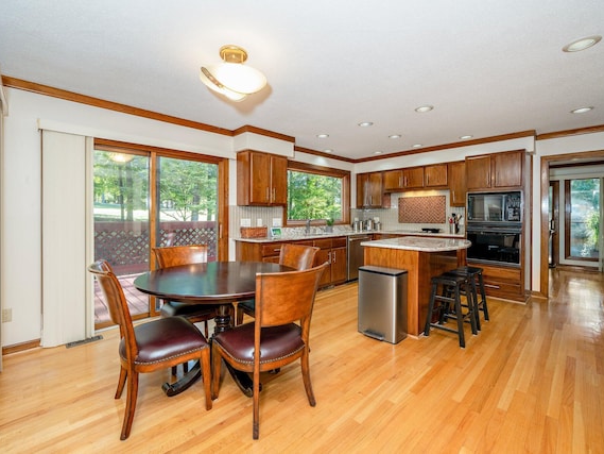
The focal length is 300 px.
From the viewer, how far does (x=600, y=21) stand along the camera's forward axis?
6.06 ft

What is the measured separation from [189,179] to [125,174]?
75 cm

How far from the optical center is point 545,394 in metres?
2.05

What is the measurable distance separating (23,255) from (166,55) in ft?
7.21

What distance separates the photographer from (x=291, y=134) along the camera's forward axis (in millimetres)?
4493

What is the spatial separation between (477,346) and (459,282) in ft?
2.01

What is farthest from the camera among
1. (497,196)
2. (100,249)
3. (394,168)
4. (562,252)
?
(562,252)

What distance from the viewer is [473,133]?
438 centimetres

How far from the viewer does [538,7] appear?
173 centimetres

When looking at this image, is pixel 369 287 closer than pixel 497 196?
Yes

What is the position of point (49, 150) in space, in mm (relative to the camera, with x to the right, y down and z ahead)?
(-2331, -705, 2799)

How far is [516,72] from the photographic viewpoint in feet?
8.20

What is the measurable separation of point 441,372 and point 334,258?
2865mm

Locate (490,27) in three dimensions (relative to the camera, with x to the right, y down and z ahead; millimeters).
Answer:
(1198, -1264, 1904)

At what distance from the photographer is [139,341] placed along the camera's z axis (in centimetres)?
177

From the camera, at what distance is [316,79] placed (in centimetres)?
266

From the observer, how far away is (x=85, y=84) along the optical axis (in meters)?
2.78

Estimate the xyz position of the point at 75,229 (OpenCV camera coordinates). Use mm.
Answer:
(-2199, 21, 2948)

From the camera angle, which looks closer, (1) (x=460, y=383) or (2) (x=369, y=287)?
(1) (x=460, y=383)

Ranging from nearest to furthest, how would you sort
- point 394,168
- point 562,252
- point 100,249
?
point 100,249, point 394,168, point 562,252

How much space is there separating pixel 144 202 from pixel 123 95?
1171 mm

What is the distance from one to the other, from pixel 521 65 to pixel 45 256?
4427mm

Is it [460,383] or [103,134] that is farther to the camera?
[103,134]
